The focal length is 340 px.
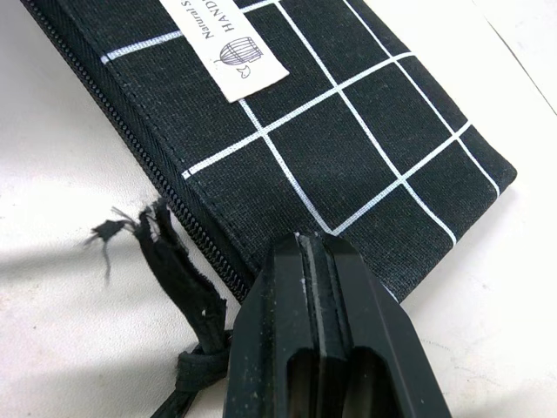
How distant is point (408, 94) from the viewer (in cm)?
14.0

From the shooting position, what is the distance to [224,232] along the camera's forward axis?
3.70 inches

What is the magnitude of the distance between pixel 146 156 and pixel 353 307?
0.239 feet

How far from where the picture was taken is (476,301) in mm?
138

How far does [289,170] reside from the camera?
0.11 m

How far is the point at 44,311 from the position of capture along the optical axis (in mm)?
95

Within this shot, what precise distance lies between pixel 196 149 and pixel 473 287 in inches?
4.85

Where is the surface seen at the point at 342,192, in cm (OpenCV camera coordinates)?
(2.2, -0.5, 11.1)

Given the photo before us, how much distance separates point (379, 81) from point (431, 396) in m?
0.12

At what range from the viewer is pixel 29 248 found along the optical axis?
0.10 m

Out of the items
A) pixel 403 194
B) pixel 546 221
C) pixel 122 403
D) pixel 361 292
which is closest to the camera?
pixel 361 292

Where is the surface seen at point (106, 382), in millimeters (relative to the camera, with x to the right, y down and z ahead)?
(-46, 48, 93)

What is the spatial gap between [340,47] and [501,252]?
0.12m

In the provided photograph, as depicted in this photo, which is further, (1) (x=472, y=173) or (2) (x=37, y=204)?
(1) (x=472, y=173)

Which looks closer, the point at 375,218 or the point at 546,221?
the point at 375,218

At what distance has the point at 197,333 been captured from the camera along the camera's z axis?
0.10 meters

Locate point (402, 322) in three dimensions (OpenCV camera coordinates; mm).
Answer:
(24, 22, 65)

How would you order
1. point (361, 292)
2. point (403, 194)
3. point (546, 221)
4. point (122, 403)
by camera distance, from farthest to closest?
point (546, 221) > point (403, 194) > point (122, 403) > point (361, 292)

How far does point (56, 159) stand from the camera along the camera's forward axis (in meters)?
0.11

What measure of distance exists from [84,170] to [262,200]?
2.30 inches

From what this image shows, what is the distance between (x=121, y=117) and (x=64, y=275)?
49 mm

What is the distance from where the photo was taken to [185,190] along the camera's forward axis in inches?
3.80

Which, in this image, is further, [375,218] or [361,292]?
[375,218]
